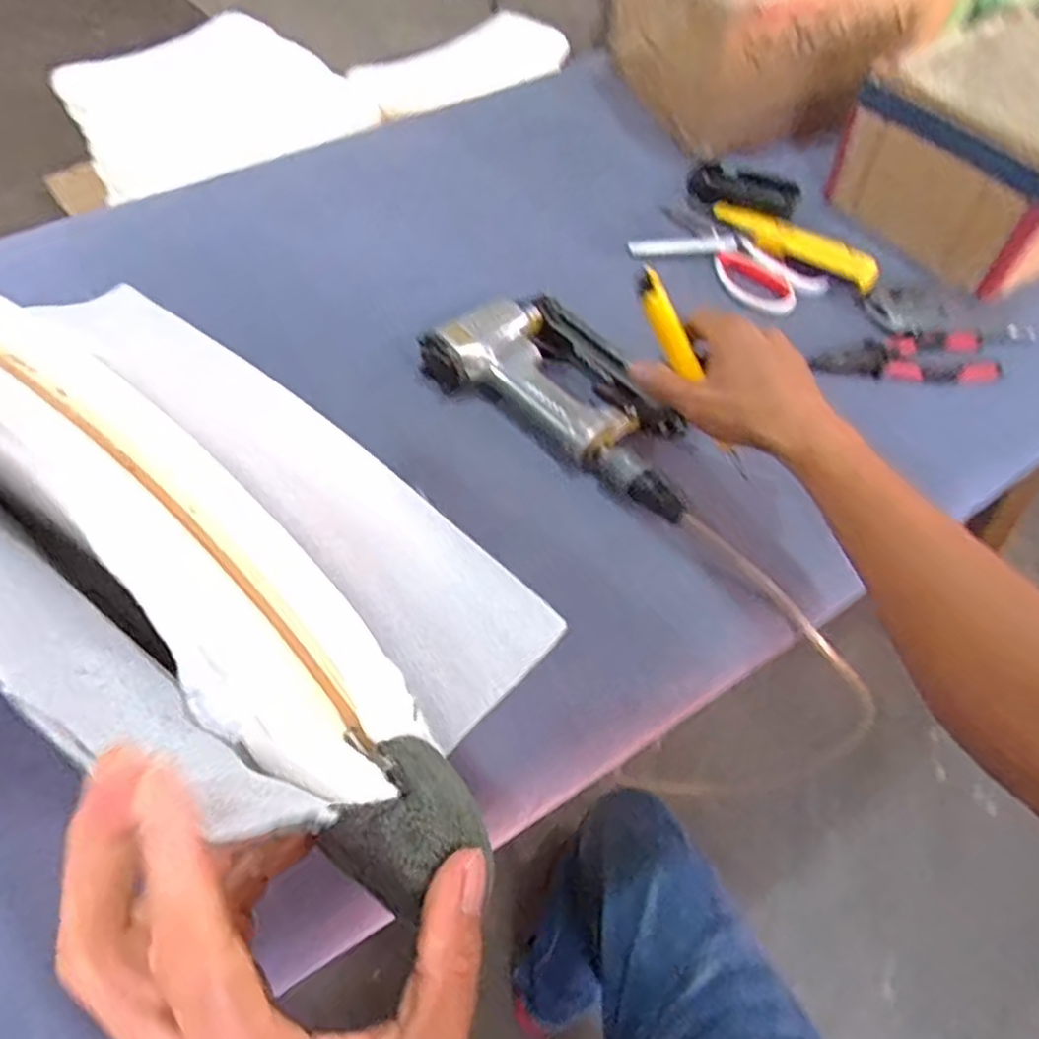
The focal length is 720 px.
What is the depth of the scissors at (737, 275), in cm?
69.5
